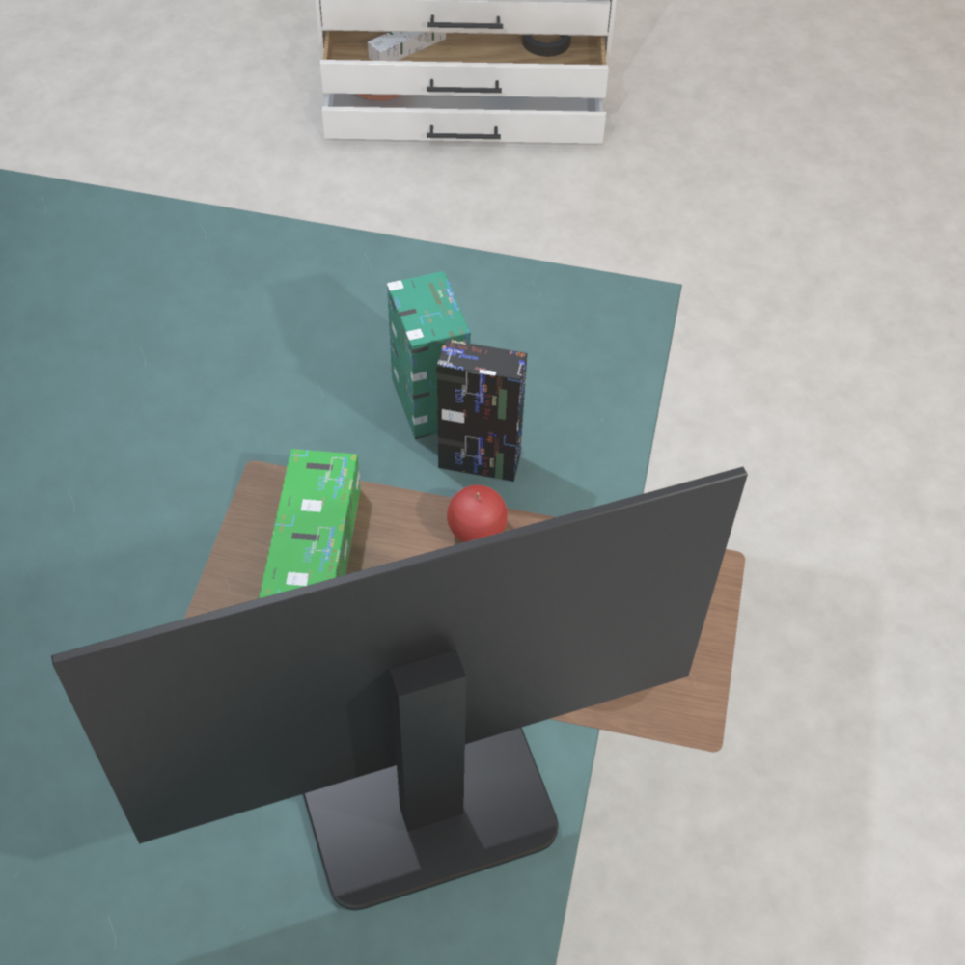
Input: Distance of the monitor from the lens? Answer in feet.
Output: 3.5 feet
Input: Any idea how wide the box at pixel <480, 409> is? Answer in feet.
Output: 0.3 feet
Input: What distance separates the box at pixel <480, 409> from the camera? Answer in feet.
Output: 4.7 feet
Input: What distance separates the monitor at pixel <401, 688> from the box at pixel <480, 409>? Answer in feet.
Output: 1.5 feet
